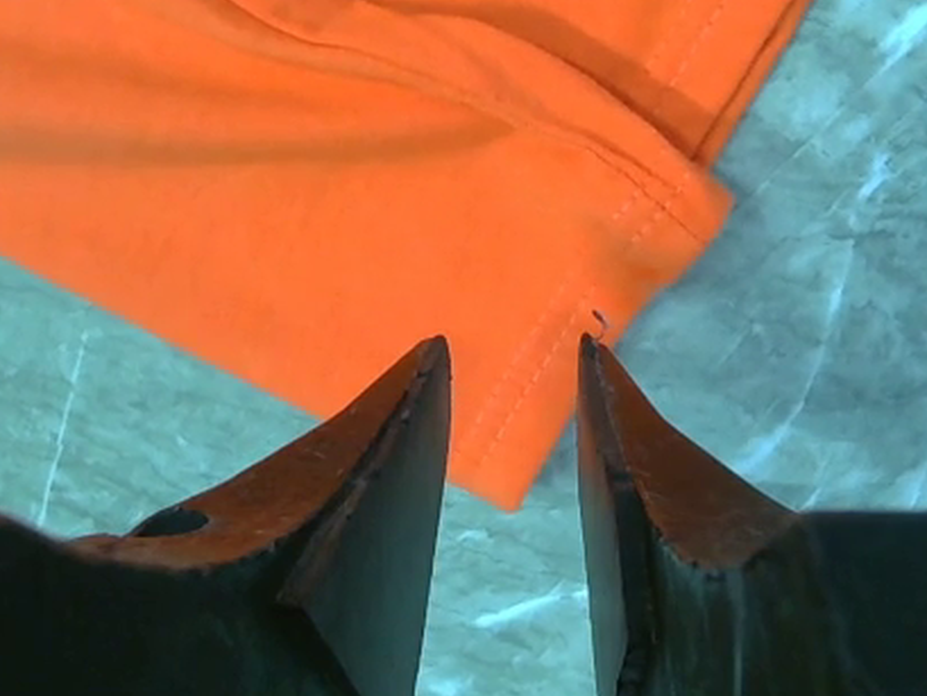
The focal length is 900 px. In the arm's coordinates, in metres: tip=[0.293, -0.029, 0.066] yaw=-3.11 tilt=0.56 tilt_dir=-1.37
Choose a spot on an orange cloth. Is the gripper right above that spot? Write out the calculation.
Orange cloth: pixel (329, 39)
Spot straight below the gripper: (544, 257)
Offset right in the image: about -0.040 m
Offset up in the image: about 0.049 m
Image right, in the arm's axes = (cos(yaw), sin(yaw)) = (cos(-3.11), sin(-3.11)) = (-1.000, -0.032)
Image up, in the arm's axes = (-sin(yaw), cos(yaw)) = (0.032, -1.000)
Move = offset right * image right + offset up * image up = -0.040 * (-1.000, -0.032) + 0.049 * (0.032, -1.000) = (0.042, -0.048) m
New position = tip + move = (0.293, -0.029) + (0.042, -0.048) = (0.335, -0.077) m
Distance to move = sqrt(0.042^2 + (-0.048)^2) = 0.064 m
Lined up (within 0.02 m)? 0.064 >= 0.02, so no
